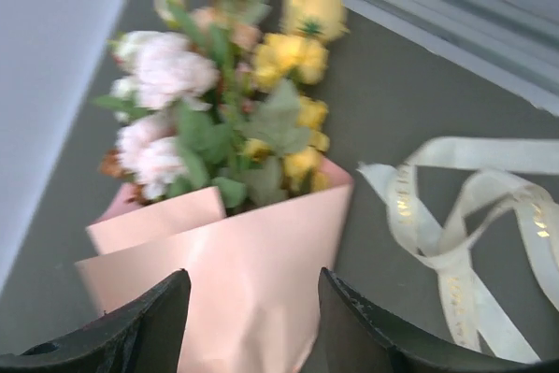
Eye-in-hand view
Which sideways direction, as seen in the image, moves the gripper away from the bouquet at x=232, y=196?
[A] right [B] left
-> A
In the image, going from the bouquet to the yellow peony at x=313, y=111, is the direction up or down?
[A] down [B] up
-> B
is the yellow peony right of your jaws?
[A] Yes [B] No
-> A
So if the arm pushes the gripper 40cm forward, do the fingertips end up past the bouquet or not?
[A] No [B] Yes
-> B
